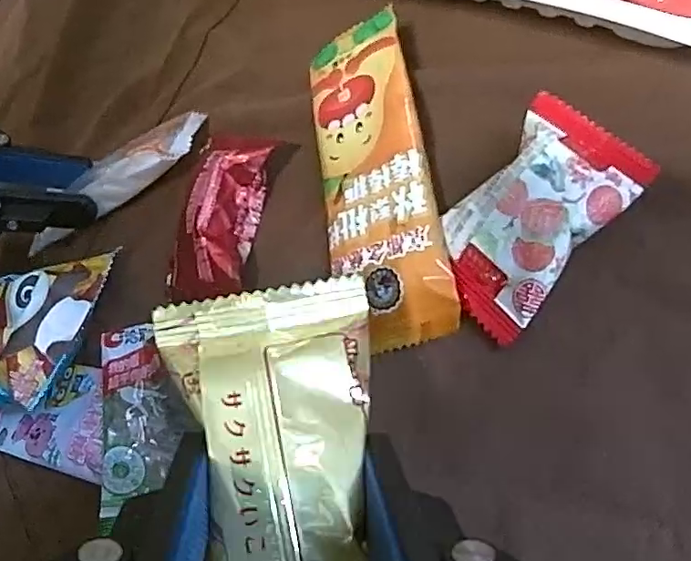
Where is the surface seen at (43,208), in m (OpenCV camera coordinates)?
(-0.128, -0.032, 0.212)

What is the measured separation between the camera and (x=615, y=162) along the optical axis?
153mm

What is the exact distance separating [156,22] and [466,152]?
22.6 centimetres

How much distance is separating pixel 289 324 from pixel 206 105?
0.167m

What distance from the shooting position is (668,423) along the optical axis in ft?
0.422

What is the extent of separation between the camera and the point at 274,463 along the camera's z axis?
10.9 cm

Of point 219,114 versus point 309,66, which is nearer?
point 309,66

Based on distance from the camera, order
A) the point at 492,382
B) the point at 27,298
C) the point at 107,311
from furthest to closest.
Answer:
the point at 107,311, the point at 27,298, the point at 492,382

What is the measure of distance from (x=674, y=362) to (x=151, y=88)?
0.883 feet

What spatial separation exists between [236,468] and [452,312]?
0.079 m

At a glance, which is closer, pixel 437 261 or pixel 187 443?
pixel 187 443

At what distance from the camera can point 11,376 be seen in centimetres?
18.8

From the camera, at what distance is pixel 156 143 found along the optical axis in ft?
0.763

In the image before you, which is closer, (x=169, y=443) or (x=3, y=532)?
(x=169, y=443)

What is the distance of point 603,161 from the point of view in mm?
152

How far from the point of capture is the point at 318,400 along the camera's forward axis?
115mm

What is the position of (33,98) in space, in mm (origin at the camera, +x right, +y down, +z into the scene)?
(-218, -134, 339)

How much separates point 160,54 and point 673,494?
0.310 m

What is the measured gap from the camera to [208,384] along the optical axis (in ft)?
0.374

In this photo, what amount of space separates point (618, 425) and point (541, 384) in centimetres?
2.5

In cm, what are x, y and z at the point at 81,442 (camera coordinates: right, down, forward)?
(-9.7, 6.0, 18.4)

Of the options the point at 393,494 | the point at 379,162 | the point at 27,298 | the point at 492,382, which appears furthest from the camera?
the point at 27,298

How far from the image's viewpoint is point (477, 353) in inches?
6.20
